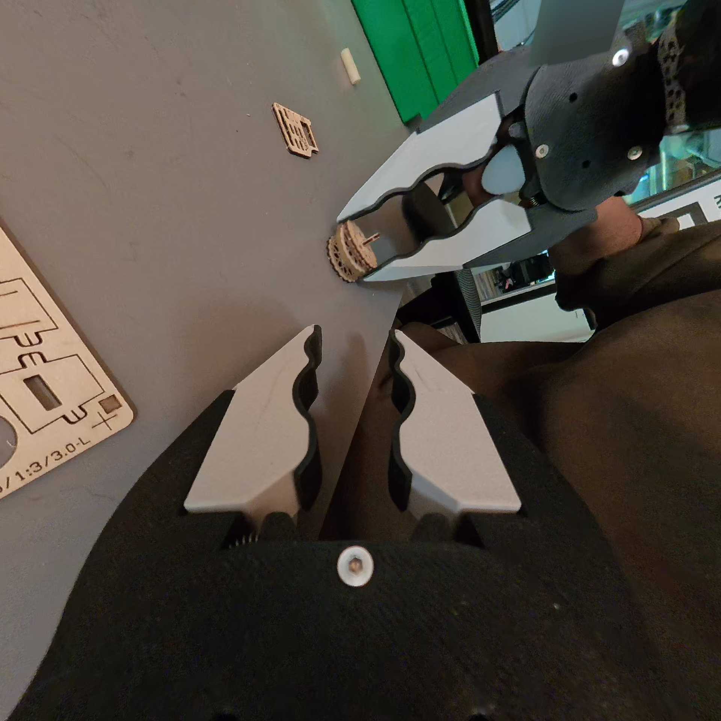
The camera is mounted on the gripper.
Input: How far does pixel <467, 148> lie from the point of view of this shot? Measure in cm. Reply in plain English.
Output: It's about 16.2 cm away.
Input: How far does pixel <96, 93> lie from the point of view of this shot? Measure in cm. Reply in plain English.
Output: It's about 10.6 cm away.
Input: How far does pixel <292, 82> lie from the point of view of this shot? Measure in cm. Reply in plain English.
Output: It's about 21.1 cm away.
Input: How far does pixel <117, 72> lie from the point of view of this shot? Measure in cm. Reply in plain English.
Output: It's about 11.3 cm away.
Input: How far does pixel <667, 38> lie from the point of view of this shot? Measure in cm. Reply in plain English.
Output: It's about 11.9 cm away.
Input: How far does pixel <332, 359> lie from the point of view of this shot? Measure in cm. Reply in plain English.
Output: It's about 18.2 cm away.
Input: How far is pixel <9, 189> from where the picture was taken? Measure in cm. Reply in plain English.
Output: Depth: 8.3 cm.
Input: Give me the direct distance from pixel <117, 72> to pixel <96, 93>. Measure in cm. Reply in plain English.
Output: About 1.6 cm, straight-line.
